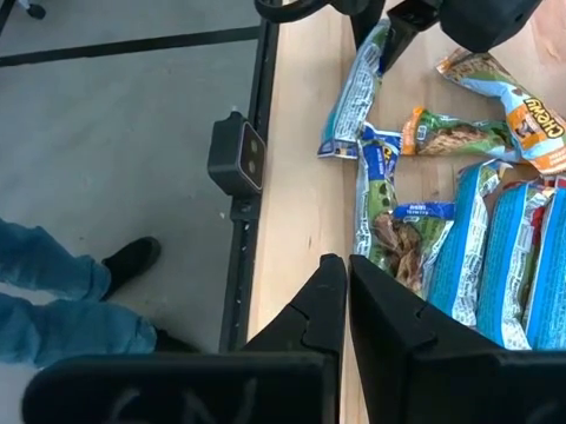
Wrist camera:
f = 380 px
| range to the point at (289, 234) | 300 mm |
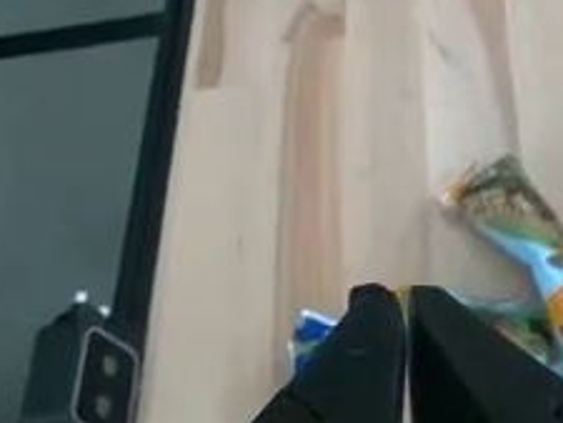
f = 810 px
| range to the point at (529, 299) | 355 mm |
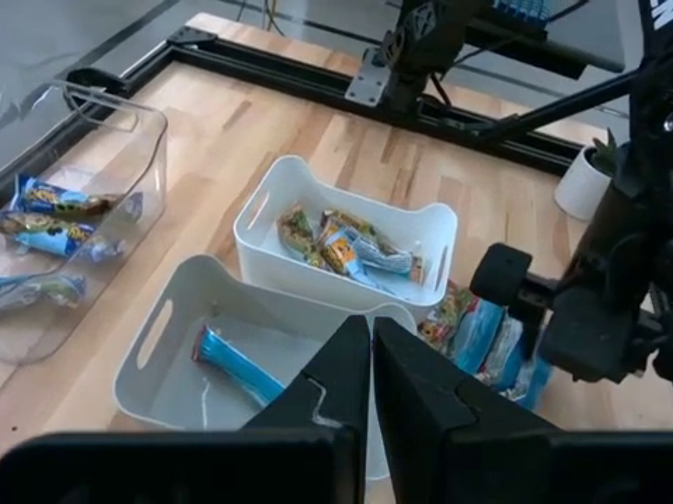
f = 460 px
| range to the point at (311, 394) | 67 mm |
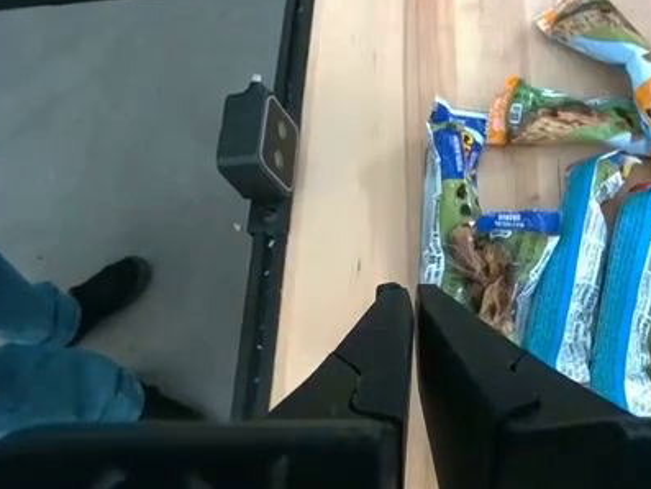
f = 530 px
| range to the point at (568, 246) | 240 mm |
